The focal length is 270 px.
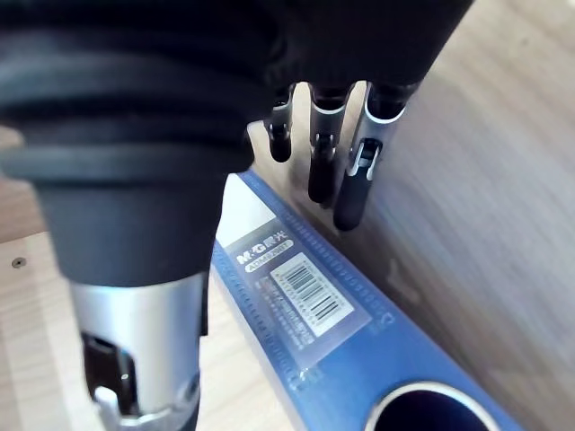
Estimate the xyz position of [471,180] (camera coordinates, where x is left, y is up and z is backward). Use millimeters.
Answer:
(-82, 20, -116)

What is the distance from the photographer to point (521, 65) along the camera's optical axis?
0.338ft

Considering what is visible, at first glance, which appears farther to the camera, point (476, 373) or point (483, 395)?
point (476, 373)

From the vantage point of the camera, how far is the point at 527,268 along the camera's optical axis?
106 millimetres

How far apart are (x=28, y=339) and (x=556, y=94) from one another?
0.413 m

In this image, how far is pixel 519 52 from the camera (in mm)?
103

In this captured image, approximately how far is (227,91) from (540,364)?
0.151 meters

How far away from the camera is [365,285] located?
0.384 feet

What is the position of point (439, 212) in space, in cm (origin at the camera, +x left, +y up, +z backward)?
(-7.4, 0.7, -12.5)

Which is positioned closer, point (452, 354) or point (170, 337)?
point (170, 337)

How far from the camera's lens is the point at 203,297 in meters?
0.074

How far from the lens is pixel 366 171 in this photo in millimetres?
127

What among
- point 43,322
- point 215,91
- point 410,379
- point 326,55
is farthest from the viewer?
point 43,322

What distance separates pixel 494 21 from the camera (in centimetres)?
10.7

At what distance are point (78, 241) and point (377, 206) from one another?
13.1 cm

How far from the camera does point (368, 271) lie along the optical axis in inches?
6.06

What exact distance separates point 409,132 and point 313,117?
4.7 centimetres

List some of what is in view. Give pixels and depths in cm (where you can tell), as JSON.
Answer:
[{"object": "wood panel", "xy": [485, 180], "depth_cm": 11.3}, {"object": "white label", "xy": [296, 287]}, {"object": "blue folder", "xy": [310, 301], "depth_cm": 11.4}]
